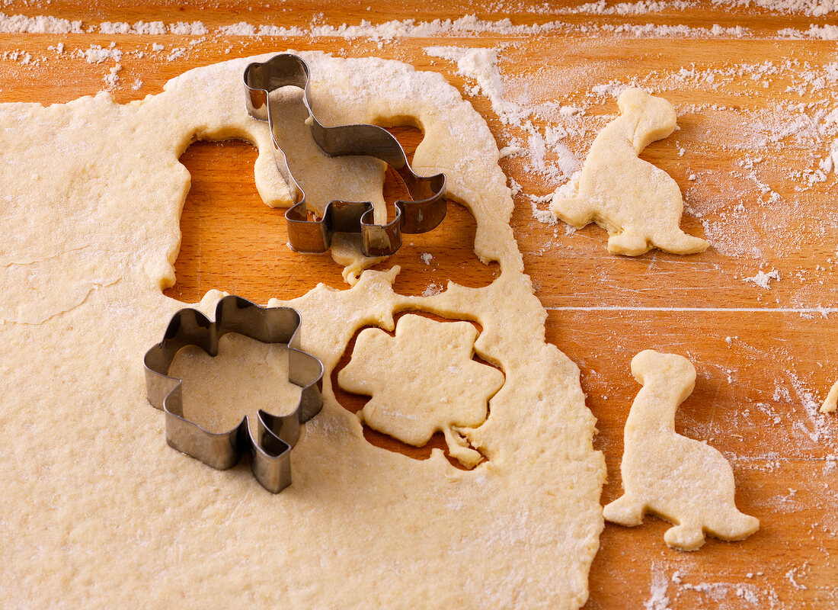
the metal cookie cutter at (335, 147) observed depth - 372 millimetres
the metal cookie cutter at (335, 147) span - 68 millimetres
